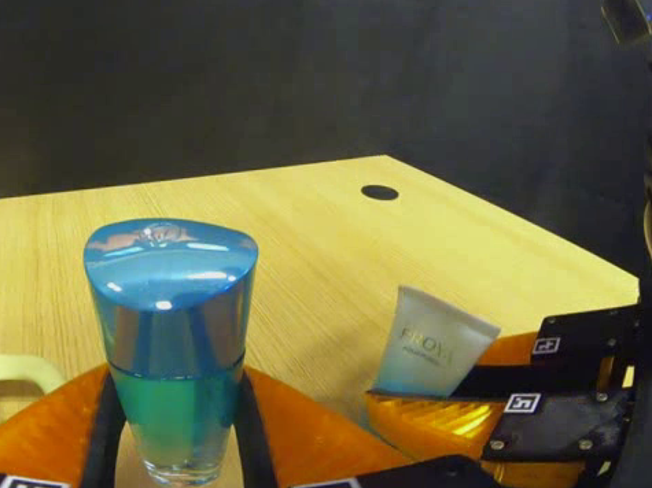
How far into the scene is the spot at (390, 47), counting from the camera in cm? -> about 61.7 cm
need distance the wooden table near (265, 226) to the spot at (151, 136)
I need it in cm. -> about 20.3 cm
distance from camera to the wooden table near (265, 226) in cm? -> about 46.7 cm
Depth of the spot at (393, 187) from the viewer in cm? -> about 62.1 cm
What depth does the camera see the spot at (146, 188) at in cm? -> about 52.1 cm
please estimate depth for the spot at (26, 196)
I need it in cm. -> about 44.5 cm
